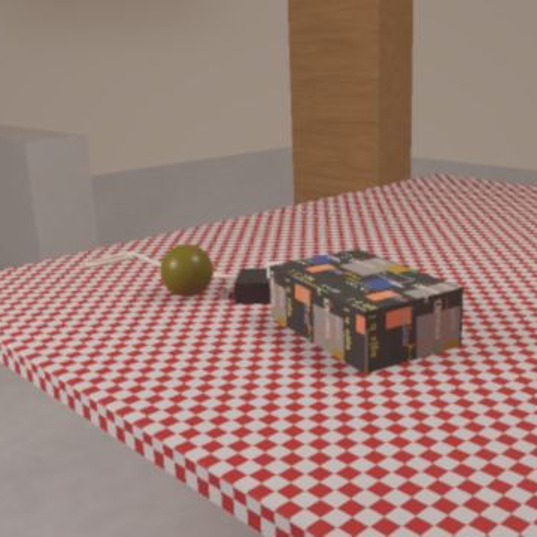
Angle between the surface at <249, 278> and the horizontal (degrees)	2
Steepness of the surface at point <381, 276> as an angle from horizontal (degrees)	0
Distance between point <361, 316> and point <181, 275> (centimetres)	30
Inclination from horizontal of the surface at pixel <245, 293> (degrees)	90
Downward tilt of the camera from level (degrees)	17
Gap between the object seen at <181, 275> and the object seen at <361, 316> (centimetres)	11
